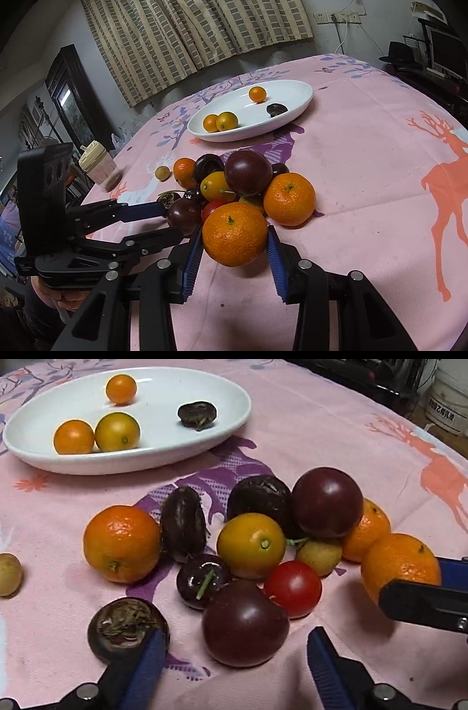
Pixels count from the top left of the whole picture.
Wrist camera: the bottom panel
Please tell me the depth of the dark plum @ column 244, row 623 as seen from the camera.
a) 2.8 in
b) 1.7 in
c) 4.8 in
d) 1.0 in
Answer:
c
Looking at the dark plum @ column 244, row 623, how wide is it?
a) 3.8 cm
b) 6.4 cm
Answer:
a
